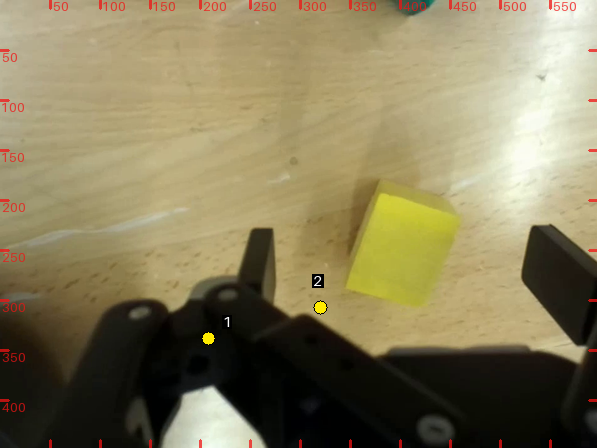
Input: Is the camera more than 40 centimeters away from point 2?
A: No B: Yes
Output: A
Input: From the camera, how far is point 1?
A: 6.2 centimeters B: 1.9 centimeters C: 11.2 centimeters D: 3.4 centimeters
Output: C
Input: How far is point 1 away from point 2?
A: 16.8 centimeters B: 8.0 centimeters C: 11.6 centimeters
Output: C
